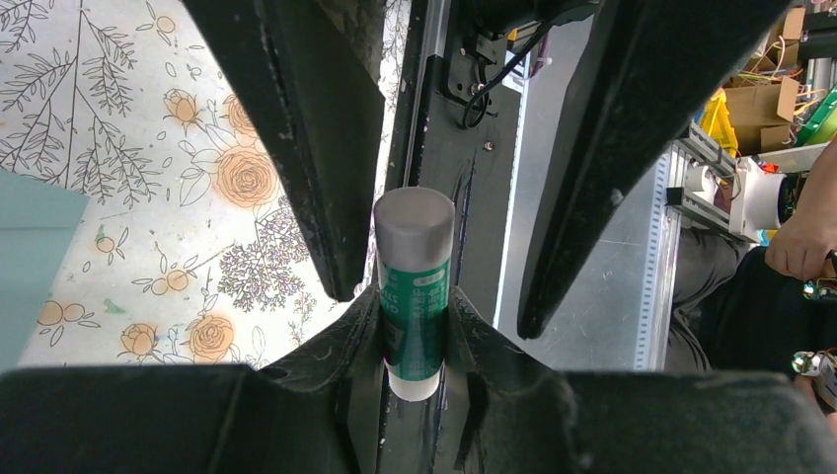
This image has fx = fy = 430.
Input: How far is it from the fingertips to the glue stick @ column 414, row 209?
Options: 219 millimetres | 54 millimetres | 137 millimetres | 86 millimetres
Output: 54 millimetres
